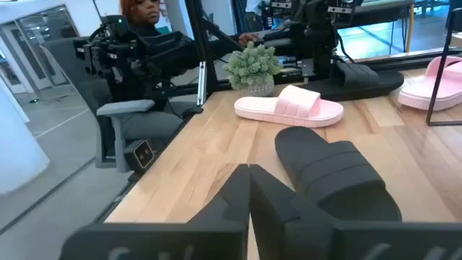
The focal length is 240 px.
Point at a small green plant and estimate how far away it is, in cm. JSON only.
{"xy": [253, 67], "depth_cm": 60.0}
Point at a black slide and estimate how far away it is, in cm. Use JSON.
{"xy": [355, 82], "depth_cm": 53.4}
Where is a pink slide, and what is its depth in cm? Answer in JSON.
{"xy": [297, 108], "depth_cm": 47.9}
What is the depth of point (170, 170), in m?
0.45
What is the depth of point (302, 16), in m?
0.51
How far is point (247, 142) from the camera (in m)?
0.48
